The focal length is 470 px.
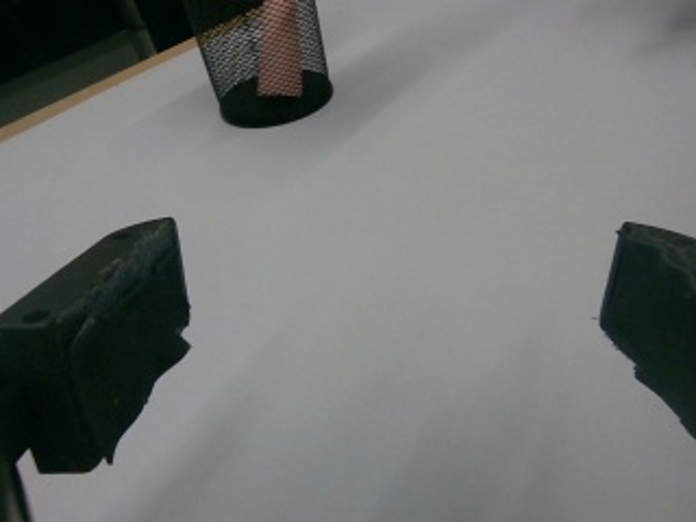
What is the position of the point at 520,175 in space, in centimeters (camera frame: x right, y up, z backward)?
(8.8, 4.4, -23.7)

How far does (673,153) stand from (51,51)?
186.2cm

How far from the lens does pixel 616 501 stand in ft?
0.395

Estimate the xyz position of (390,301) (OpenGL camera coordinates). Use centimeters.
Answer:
(1.7, -1.6, -18.7)

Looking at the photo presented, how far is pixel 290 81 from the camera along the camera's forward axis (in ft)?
0.998

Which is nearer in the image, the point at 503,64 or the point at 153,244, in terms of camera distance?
the point at 153,244

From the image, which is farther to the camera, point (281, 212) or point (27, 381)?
point (281, 212)

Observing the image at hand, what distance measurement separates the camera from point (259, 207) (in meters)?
0.250

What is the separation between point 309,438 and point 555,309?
0.323 feet

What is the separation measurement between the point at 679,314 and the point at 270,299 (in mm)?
151

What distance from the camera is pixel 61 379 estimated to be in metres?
0.064

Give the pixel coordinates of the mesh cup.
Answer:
(268, 59)

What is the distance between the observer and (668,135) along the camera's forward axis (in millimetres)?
244

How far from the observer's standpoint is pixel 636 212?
0.668ft

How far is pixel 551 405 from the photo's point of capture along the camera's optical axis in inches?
5.63

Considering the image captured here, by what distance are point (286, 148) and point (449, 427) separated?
0.204m

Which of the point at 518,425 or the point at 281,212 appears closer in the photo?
the point at 518,425

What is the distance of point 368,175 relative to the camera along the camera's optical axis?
0.842ft
